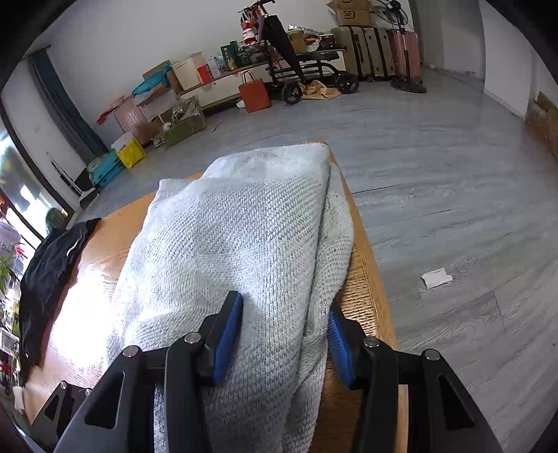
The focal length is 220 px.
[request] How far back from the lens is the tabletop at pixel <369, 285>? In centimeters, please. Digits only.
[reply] 16.9
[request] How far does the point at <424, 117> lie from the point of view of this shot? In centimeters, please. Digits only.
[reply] 103.9
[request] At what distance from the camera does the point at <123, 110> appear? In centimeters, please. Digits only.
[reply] 158.0
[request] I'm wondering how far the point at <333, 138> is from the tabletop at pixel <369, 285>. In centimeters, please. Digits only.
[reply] 109.7
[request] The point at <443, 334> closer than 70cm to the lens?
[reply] yes
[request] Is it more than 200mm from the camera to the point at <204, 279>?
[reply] no
